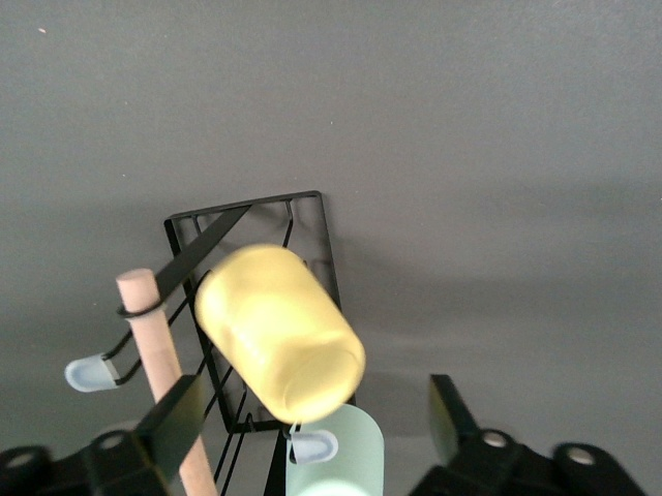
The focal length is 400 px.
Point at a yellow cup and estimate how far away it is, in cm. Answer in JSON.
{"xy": [265, 310], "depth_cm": 20.8}
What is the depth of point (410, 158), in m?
0.316
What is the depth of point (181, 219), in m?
0.337
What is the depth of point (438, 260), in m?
0.344
